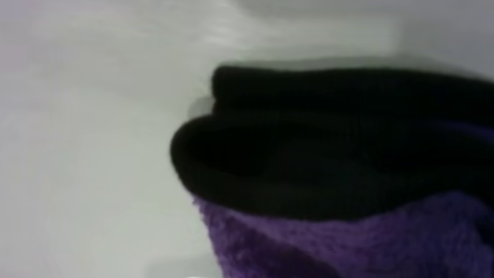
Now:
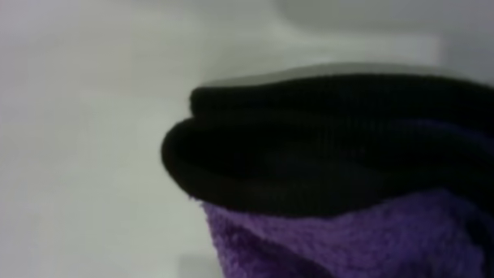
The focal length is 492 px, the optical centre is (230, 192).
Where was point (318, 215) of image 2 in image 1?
moved
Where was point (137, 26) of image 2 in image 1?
out of view
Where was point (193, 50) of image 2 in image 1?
out of view
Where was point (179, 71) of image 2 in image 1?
out of view
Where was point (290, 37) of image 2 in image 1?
out of view
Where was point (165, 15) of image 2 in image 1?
out of view
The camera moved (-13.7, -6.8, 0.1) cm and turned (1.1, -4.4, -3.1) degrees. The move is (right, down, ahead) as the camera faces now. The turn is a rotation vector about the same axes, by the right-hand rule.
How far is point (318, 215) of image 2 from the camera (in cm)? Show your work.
Match in image 1: it moved, so can't triangulate
Depth ≈ 10.6 cm
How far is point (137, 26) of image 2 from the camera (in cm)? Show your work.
Match in image 1: out of view, so can't triangulate
Depth ≈ 11.0 cm
